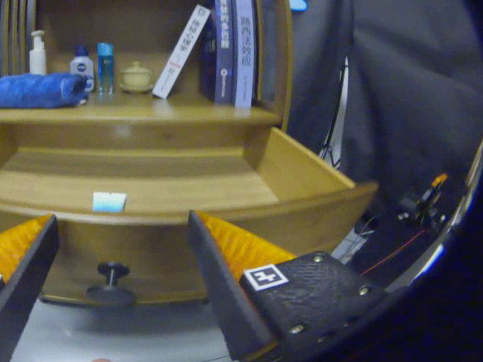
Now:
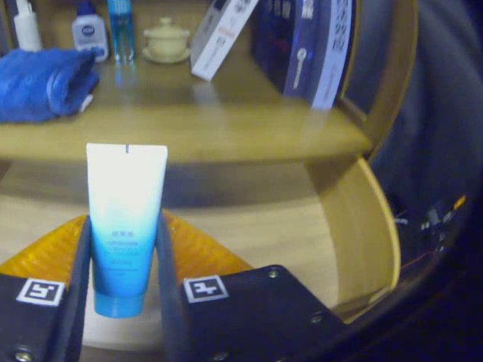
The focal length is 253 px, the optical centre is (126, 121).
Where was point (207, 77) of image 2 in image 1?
[163, 96]
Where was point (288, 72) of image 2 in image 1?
[216, 85]
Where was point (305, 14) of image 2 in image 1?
[224, 45]
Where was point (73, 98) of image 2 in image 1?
[76, 93]
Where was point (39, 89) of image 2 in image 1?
[56, 84]
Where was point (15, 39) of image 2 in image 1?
[28, 68]
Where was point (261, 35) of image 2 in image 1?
[203, 72]
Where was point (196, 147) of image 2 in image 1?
[153, 117]
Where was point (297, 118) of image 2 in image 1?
[224, 110]
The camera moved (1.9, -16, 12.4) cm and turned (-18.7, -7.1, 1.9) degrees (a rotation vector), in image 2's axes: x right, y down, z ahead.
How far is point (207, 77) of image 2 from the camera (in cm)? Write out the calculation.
In image 1: (163, 96)
Lens distortion: too large to triangulate
Depth ≈ 35.6 cm
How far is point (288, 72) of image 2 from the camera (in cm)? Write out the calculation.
In image 1: (216, 85)
Lens distortion: too large to triangulate
Depth ≈ 28.0 cm
